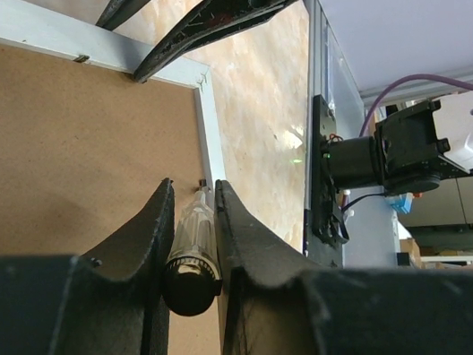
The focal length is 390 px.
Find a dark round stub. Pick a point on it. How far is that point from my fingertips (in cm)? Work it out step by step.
Where the fingertips would meet: at (195, 190), depth ≈ 14.9 cm
Dark round stub: at (190, 287), depth ≈ 8.6 cm
Forward = object depth − fingertip depth = 8.6 − 14.9 = -6.3 cm
Right of the fingertips ≈ -0.1 cm
Down from the fingertips ≈ 1.3 cm
Distance = √(forward² + right² + down²) = √((-6.3)² + (-0.1)² + 1.3²) = 6.4 cm
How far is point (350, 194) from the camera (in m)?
0.549
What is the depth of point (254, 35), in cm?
40.0
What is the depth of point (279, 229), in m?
0.367
